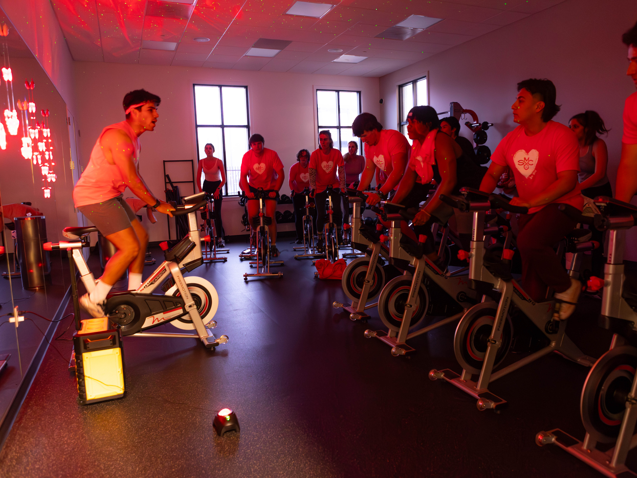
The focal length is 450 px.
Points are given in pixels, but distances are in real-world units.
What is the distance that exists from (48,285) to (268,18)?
4.45 meters

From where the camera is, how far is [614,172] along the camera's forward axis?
5.24 metres

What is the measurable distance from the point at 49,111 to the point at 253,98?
217 inches

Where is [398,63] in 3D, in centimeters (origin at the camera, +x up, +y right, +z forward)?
(347, 159, 879)

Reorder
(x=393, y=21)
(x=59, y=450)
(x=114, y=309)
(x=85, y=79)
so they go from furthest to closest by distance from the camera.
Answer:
1. (x=85, y=79)
2. (x=393, y=21)
3. (x=114, y=309)
4. (x=59, y=450)

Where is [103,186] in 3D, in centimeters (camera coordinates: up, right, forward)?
(32, -130, 273)

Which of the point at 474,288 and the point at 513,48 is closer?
the point at 474,288

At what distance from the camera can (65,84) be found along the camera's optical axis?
6.23 metres

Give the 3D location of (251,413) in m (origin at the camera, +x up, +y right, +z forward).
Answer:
(-0.82, -0.31, 2.09)

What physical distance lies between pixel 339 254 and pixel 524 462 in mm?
5045

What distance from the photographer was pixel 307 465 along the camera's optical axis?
169 cm

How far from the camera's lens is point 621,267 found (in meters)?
1.54

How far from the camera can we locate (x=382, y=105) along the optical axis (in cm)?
1003

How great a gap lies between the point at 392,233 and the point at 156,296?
1540 mm

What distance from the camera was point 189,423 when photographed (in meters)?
2.03

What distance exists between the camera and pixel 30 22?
11.9 feet

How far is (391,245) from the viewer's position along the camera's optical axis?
2.89 meters

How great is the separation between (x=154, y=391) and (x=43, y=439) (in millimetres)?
536

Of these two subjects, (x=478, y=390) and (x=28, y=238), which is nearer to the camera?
(x=478, y=390)

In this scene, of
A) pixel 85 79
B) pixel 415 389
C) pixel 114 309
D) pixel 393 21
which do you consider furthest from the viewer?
pixel 85 79

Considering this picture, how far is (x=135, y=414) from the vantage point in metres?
2.13

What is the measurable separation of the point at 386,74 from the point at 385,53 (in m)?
1.82

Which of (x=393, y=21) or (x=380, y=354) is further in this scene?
(x=393, y=21)
